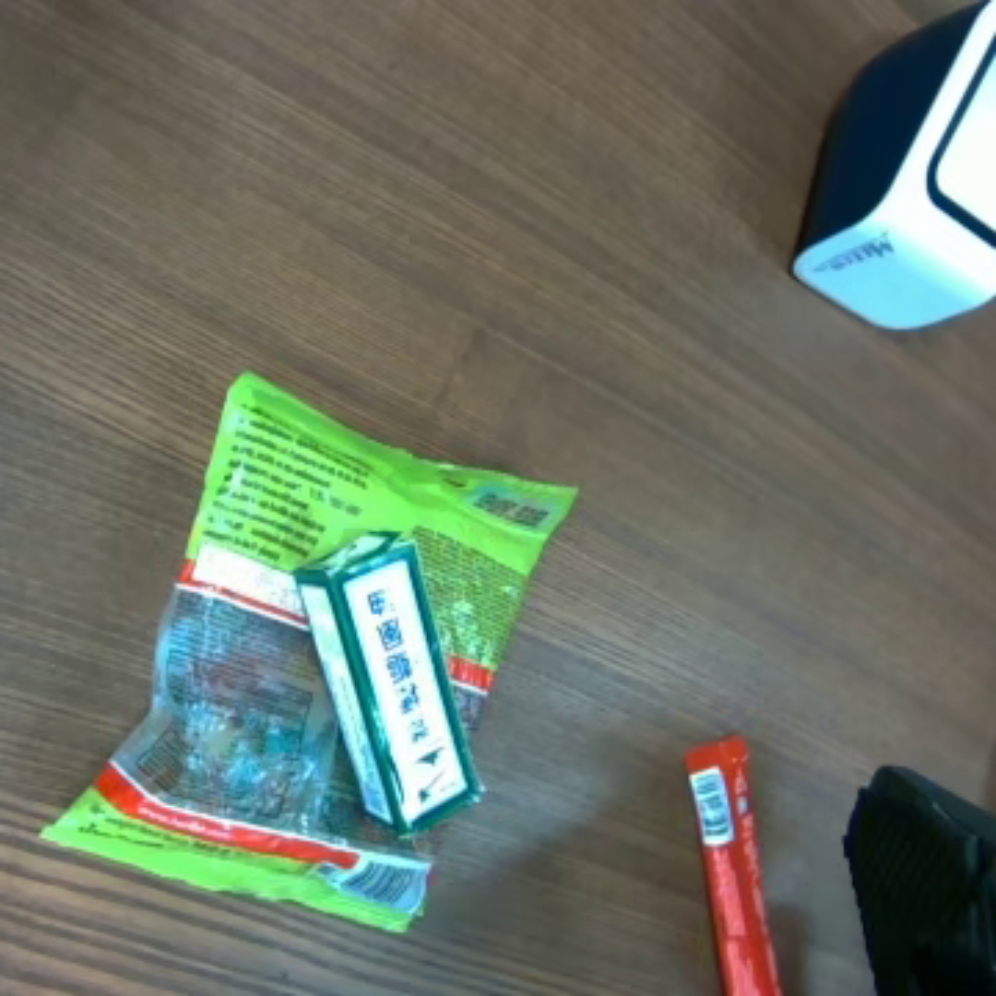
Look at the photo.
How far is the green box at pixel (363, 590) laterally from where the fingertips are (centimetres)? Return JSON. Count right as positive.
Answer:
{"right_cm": -1.5}
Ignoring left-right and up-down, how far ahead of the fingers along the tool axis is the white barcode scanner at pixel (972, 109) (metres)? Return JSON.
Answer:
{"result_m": 0.336}
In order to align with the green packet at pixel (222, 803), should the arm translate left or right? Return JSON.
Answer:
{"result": "left"}
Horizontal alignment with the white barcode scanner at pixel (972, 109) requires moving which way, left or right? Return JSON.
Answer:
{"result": "right"}
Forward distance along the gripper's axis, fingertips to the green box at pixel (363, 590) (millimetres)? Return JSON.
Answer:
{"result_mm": 172}
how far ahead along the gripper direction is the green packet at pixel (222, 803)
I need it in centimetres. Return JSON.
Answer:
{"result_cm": 14.0}
